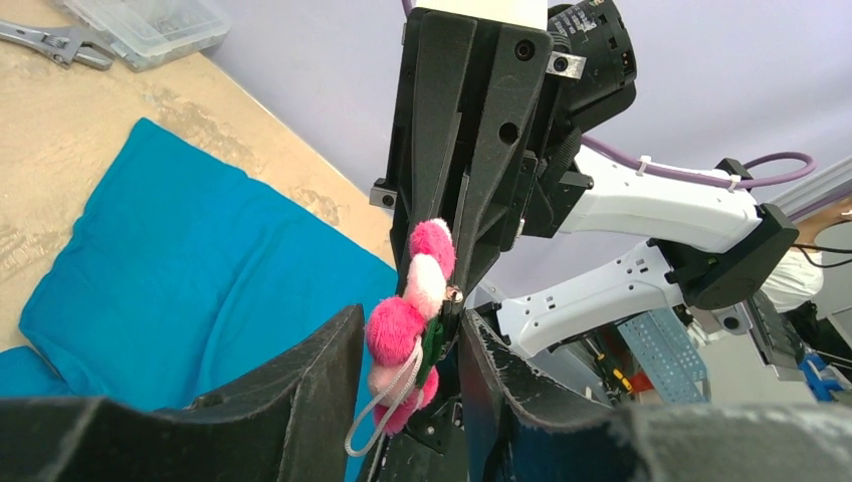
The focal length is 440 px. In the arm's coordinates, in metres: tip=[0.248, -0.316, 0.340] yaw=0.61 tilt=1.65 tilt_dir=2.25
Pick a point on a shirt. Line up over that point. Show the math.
Shirt: at (181, 261)
Going straight down, the gripper lands at: (410, 314)
Error right in the image ≈ -0.070 m
Error up in the image ≈ 0.230 m
Image right, in the arm's axes = (cos(yaw), sin(yaw)) = (cos(0.61), sin(0.61)) = (0.820, 0.573)
Image up, in the arm's axes = (-sin(yaw), cos(yaw)) = (-0.573, 0.820)
Move = error right × image right + error up × image up = -0.070 × (0.820, 0.573) + 0.230 × (-0.573, 0.820) = (-0.189, 0.148) m
Target = tip + move = (0.248, -0.316) + (-0.189, 0.148) = (0.059, -0.168) m
Distance to move = √((-0.189)² + 0.148²) = 0.240 m
Lined up already (within 0.02 m)? 0.240 ≥ 0.02, so no
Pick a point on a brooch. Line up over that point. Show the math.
Brooch: at (412, 301)
Going straight down, the gripper lands at: (410, 314)
Error right in the image ≈ -0.013 m
Error up in the image ≈ -0.013 m (measured in the arm's xy plane; from this camera angle, the point appears above the landing spot)
Image right, in the arm's axes = (cos(yaw), sin(yaw)) = (cos(0.61), sin(0.61)) = (0.820, 0.573)
Image up, in the arm's axes = (-sin(yaw), cos(yaw)) = (-0.573, 0.820)
Move = error right × image right + error up × image up = -0.013 × (0.820, 0.573) + (-0.013) × (-0.573, 0.820) = (-0.003, -0.018) m
Target = tip + move = (0.248, -0.316) + (-0.003, -0.018) = (0.245, -0.334) m
Distance to move = √((-0.003)² + (-0.018)²) = 0.018 m
Lined up already (within 0.02 m)? 0.018 < 0.02, so yes
